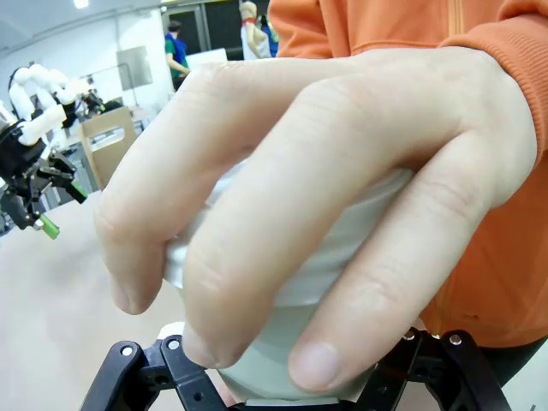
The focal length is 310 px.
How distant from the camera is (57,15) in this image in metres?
3.535

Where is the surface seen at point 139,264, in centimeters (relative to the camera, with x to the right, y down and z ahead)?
(-3.4, 1.3, 7.3)

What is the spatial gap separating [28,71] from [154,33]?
453.6 centimetres

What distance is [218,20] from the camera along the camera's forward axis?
5361 millimetres

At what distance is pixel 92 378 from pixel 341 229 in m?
0.344

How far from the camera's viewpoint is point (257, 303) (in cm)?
6.1

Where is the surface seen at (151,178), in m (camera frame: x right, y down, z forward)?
(-0.028, -0.008, 0.067)

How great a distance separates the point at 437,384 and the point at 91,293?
0.457m

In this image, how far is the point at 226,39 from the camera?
5.587 metres

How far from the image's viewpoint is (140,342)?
314 mm

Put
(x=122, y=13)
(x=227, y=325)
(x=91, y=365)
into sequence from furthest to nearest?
(x=122, y=13)
(x=91, y=365)
(x=227, y=325)

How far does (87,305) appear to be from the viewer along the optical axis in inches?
14.74

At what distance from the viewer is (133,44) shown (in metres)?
4.907

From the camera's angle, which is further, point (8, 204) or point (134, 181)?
point (8, 204)

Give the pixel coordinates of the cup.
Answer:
(267, 344)

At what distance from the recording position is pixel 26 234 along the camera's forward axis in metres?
0.608

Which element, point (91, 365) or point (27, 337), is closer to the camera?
point (91, 365)

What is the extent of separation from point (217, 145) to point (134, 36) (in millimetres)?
6407
